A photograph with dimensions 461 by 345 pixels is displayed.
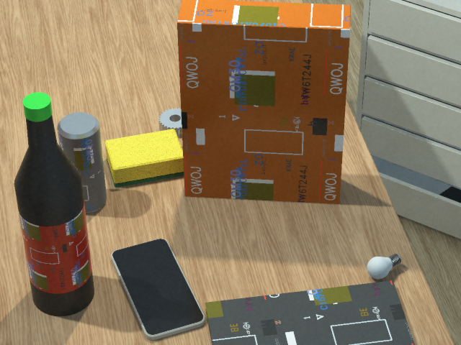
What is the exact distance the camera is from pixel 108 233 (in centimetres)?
166.2

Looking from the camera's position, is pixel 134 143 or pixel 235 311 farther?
pixel 134 143

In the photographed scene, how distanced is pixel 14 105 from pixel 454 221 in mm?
1388

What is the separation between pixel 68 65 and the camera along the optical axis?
193.9 cm

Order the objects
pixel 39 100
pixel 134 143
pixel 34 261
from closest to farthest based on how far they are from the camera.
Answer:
1. pixel 39 100
2. pixel 34 261
3. pixel 134 143

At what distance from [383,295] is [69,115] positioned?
0.455m

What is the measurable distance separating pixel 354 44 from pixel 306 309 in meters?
2.134

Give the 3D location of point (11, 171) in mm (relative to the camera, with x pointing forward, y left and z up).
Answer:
(1757, 299, 1)

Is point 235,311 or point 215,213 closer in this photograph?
point 235,311

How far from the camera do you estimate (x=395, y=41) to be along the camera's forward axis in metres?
2.816

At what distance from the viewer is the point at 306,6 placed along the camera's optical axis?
5.096ft

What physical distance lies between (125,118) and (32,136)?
1.467ft

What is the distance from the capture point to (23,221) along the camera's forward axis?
57.85 inches

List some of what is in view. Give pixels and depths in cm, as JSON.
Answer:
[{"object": "box", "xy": [263, 98], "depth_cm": 159.4}, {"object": "bottle", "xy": [52, 217], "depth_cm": 144.8}]

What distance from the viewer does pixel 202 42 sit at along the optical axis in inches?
60.88

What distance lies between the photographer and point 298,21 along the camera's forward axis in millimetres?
1528

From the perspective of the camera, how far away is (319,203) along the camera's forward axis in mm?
1702

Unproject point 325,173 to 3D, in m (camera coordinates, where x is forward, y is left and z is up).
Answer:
(1.666, -0.123, -0.001)
